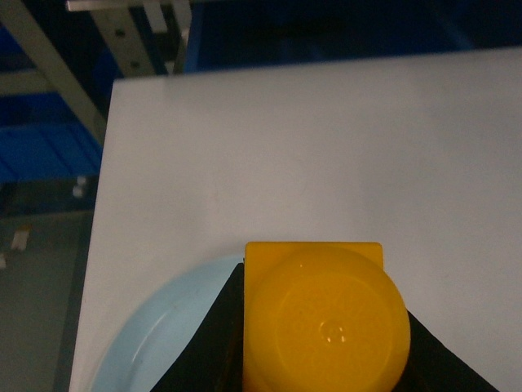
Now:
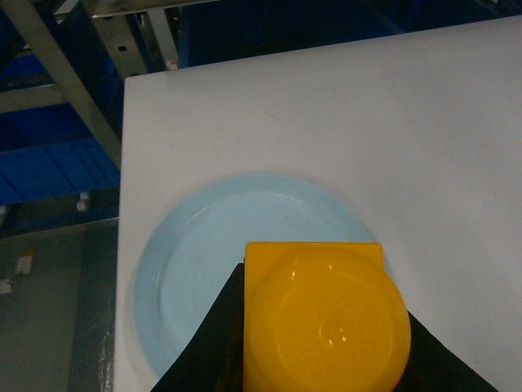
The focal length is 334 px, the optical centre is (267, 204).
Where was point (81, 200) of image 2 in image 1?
[78, 184]
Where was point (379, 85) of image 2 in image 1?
[435, 124]
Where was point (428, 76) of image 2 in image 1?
[500, 117]
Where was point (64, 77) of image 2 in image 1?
[48, 63]
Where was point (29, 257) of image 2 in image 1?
[25, 233]
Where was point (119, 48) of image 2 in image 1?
[116, 32]
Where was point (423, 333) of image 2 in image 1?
on the gripper
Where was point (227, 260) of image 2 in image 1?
hidden
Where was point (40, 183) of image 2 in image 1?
[35, 163]
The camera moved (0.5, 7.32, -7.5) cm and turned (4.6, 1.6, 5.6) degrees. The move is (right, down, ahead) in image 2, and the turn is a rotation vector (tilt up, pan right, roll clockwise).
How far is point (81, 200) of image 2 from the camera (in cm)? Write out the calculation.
Match in image 1: (78, 184)
Lens distortion: small
Without the rotation = (78, 184) rotated by (-4.6, -1.6, -5.6) degrees = (66, 230)
Disparity in y = 230 - 200 = 30 px
Pixels from centre = 230 - 204 = 26 px
Depth = (focal length · move down - pixels from centre · move ahead) / disparity = (334 · 7.32 - 26 · (-7.5)) / 30 = (2444.88 - (-195)) / 30 = 2639.88 / 30 = 88.0 cm
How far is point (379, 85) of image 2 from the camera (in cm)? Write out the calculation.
Match in image 1: (435, 124)
Lens distortion: small
Without the rotation = (435, 124) rotated by (-4.6, -1.6, -5.6) degrees = (414, 138)
Disparity in y = 138 - 85 = 53 px
Pixels from centre = 138 - 204 = -66 px
Depth = (focal length · move down - pixels from centre · move ahead) / disparity = (334 · 7.32 - (-66) · (-7.5)) / 53 = (2444.88 - 495) / 53 = 1949.88 / 53 = 36.8 cm
